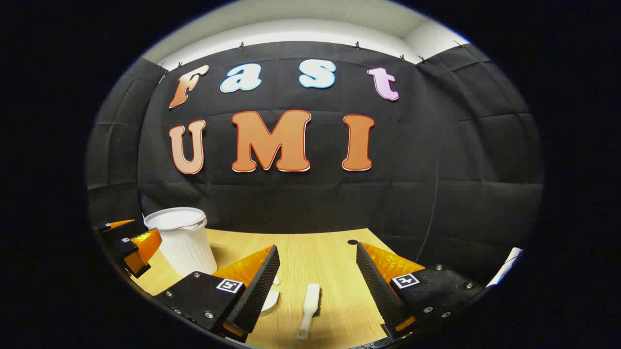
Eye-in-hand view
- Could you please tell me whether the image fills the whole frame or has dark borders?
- The image is a rounded fisheye view with black borders around it.
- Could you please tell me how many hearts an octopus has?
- Three hearts
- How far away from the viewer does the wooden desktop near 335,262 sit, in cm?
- Maybe 49.5 cm.
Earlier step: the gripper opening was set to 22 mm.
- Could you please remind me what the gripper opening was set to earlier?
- 22 mm
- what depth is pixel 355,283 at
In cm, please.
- About 36.6 cm.
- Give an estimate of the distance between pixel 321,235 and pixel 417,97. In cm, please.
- About 112.7 cm, straight-line.
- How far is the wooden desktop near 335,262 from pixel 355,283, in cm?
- About 13.9 cm.
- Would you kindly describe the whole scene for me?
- A light wooden table holds a white bucket-like container on the left and a white object with a handle near the gripper fingers. Behind it hangs a black backdrop decorated with large colourful letters, and the black and orange gripper fingers reach in from the bottom.
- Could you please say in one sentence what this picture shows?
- It shows a fisheye view of a gripper's black and orange fingers over a wooden table with a few white items, in front of a dark backdrop with large letters.
